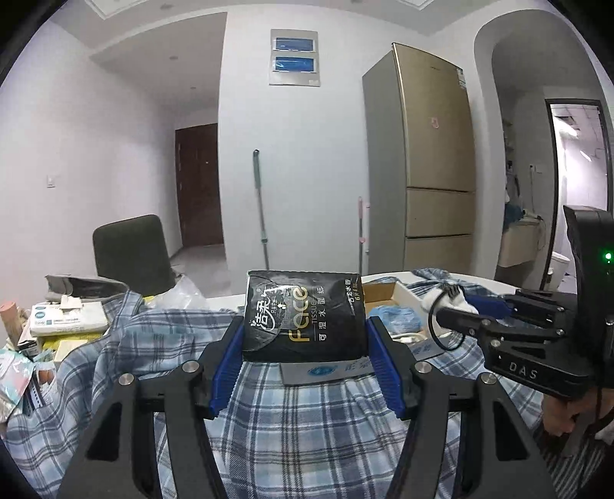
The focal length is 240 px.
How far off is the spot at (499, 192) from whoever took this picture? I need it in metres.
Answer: From the look of it, the spot at (499, 192) is 1.22 m from the camera.
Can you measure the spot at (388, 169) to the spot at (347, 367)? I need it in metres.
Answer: The distance of the spot at (388, 169) from the spot at (347, 367) is about 1.20 m.
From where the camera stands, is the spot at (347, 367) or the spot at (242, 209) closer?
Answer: In the depth comparison of the spot at (347, 367) and the spot at (242, 209), the closer one is the spot at (347, 367).
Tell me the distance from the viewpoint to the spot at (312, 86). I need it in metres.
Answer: The z-distance from the camera to the spot at (312, 86) is 1.23 m.
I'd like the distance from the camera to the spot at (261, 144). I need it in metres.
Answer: From where the picture was taken, the spot at (261, 144) is about 1.30 m away.
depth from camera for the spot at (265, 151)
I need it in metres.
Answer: The camera is separated from the spot at (265, 151) by 1.31 m.
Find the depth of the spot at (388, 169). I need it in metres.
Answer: In this image, the depth of the spot at (388, 169) is roughly 1.19 m.
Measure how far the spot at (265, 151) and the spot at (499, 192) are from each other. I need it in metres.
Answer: The spot at (265, 151) and the spot at (499, 192) are 1.64 m apart.
